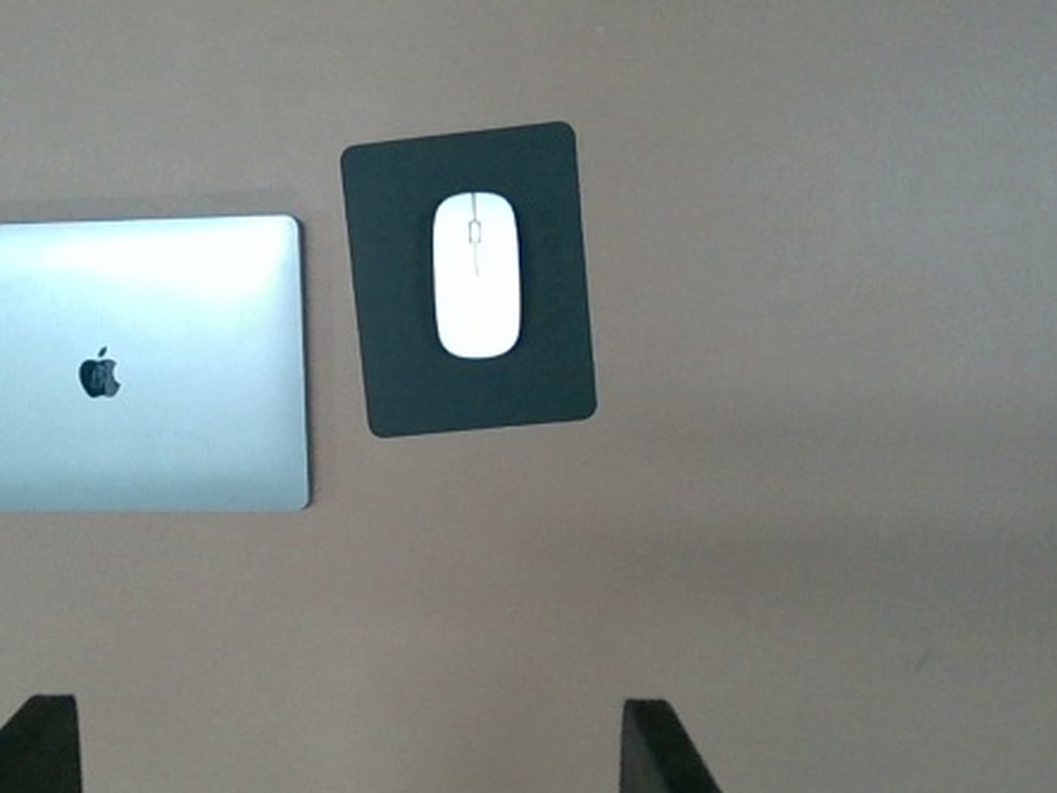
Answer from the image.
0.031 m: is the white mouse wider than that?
Yes.

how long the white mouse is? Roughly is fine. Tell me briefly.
0.11 m end to end.

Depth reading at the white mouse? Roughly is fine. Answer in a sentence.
It's about 0.63 m away.

